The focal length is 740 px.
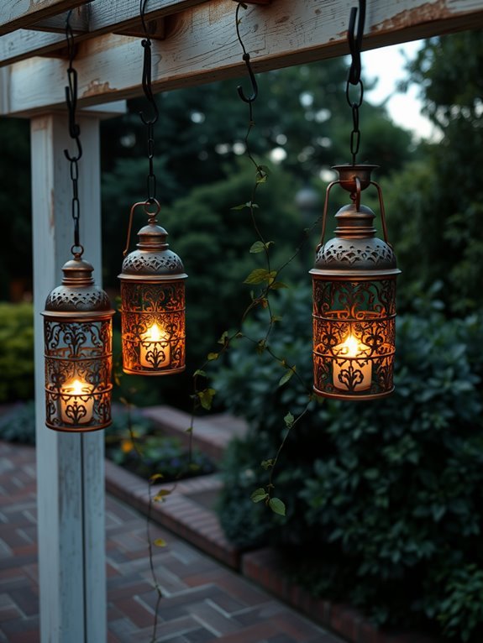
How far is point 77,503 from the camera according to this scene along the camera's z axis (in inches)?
117

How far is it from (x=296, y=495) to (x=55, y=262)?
5.92 feet

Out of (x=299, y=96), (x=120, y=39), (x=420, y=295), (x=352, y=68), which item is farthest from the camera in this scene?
(x=299, y=96)

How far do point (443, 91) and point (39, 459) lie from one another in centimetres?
429

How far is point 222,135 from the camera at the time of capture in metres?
12.7

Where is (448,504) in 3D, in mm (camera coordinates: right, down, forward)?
(931, 824, 3334)

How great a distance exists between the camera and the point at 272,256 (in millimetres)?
10828

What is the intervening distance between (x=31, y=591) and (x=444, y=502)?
231 centimetres

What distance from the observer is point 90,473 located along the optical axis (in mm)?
3021

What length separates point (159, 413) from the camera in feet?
23.7

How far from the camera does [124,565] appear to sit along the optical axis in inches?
175

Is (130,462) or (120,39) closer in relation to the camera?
(120,39)

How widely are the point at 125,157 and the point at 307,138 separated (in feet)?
16.5

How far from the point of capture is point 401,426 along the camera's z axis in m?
3.47

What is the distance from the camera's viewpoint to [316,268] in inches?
64.1

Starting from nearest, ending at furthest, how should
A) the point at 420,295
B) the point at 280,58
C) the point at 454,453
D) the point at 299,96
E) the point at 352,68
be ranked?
the point at 352,68, the point at 280,58, the point at 454,453, the point at 420,295, the point at 299,96

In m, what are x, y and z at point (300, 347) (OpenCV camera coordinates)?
(0.31, 0.13, 3.91)

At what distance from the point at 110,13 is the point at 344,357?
1.20 metres

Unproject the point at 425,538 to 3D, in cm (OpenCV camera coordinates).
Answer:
(84, 99, 338)

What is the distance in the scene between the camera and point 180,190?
12.0 metres

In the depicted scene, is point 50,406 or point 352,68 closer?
point 352,68

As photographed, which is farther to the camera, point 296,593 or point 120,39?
point 296,593

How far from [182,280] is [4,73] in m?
1.50
